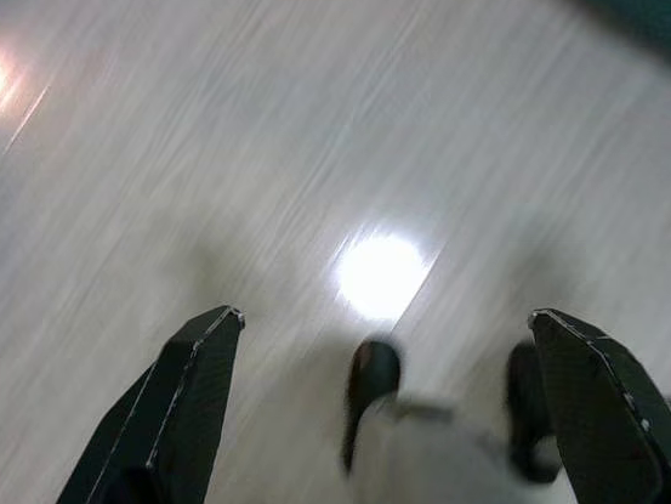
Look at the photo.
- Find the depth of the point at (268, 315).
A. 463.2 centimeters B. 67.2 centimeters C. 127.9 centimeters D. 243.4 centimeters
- B. 67.2 centimeters
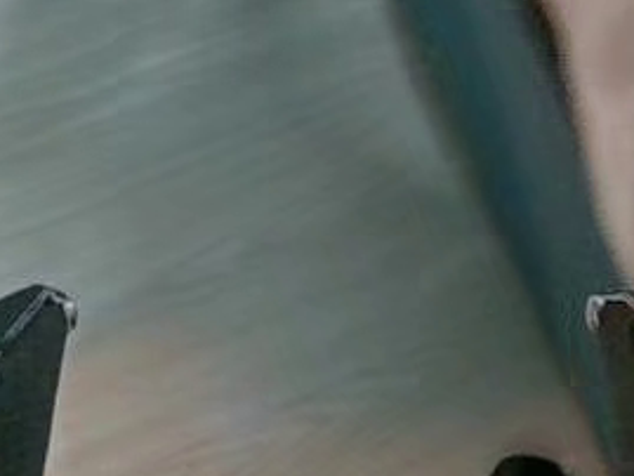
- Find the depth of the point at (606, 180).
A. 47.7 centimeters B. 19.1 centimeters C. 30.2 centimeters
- A. 47.7 centimeters
